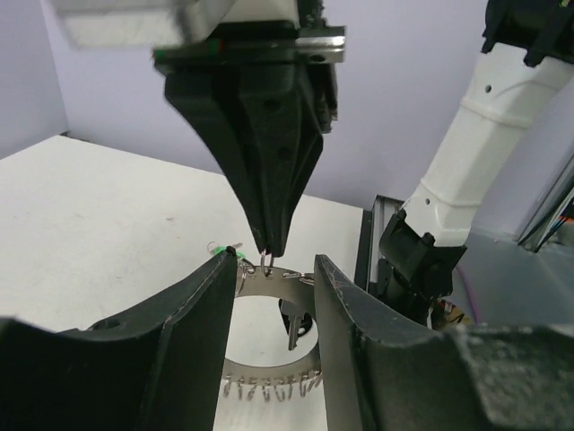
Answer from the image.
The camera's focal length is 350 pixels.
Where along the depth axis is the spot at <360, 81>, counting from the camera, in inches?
About 24.5 in.

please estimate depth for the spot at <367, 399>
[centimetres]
About 5.8 cm.

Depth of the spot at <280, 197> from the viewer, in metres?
About 0.189 m.

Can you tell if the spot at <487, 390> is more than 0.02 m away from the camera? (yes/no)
Yes.

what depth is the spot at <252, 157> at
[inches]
About 7.1 in.

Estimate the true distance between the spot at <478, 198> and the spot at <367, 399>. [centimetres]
About 35.7 cm.

